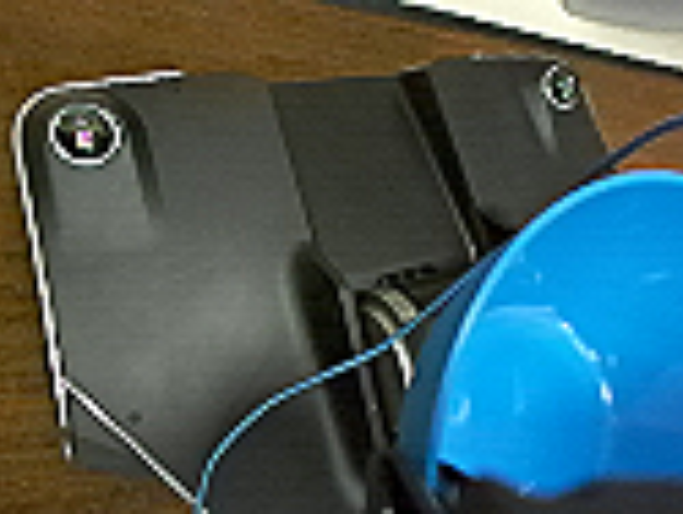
- the surface at (x=620, y=396) compared to the surface at (x=390, y=232), nearer: surface at (x=620, y=396)
- the surface at (x=445, y=128) distance from lens (centimetres): 55.8
- distance between the surface at (x=401, y=194) and the surface at (x=445, y=128) (centimetres): 9.0
- farther one between the surface at (x=401, y=194) and the surface at (x=57, y=155): surface at (x=401, y=194)
